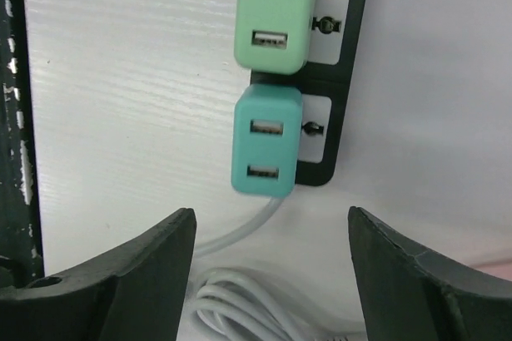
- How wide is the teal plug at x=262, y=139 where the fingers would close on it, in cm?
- It measures about 2.5 cm.
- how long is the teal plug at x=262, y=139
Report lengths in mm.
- Estimated 45 mm.
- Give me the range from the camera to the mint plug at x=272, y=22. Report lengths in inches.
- Its depth is about 4.8 in.
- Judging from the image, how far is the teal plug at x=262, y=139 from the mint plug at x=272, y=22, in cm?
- Best guess: 4.1 cm.
